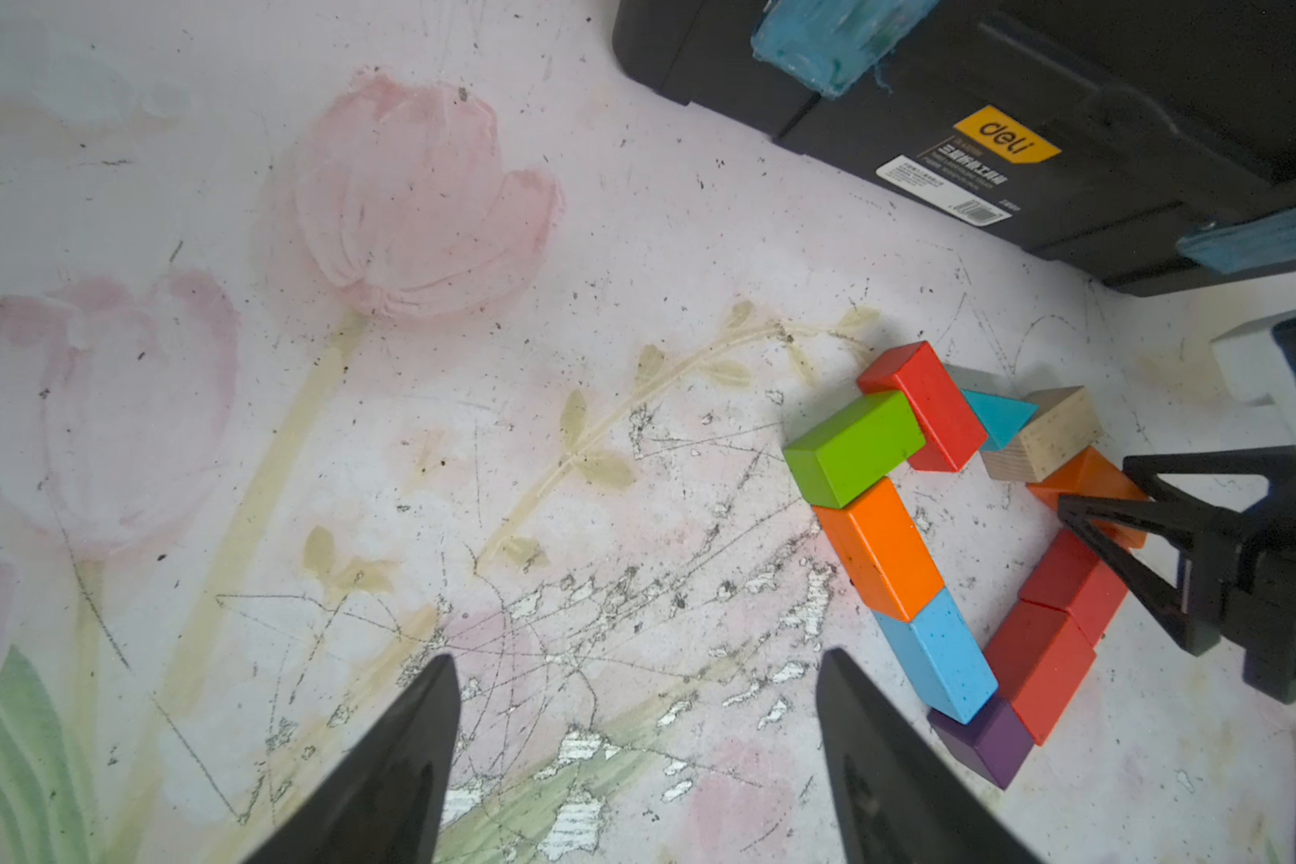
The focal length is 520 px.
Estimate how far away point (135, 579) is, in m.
0.19
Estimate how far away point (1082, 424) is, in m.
0.30
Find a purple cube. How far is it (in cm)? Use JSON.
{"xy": [988, 742], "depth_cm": 25.4}
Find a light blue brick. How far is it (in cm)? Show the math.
Location: (936, 648)
Opposite edges: (918, 615), (973, 717)
Apparent size = sqrt((973 - 918)^2 + (717 - 615)^2) = 116 px
Real size: about 5.6 cm
Depth = focal length * real size / apparent size = 520 * 5.6 / 116 = 25.1 cm
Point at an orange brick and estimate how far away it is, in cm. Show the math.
Location: (874, 536)
Opposite edges: (855, 500), (917, 614)
Apparent size = sqrt((917 - 855)^2 + (614 - 500)^2) = 130 px
Real size: about 6.1 cm
Depth = focal length * real size / apparent size = 520 * 6.1 / 130 = 24.4 cm
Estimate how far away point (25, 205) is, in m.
0.19
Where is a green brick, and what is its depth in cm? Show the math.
Location: (843, 455)
Opposite edges: (799, 487), (912, 412)
Apparent size = sqrt((912 - 799)^2 + (487 - 412)^2) = 136 px
Real size: about 6.6 cm
Depth = focal length * real size / apparent size = 520 * 6.6 / 136 = 25.2 cm
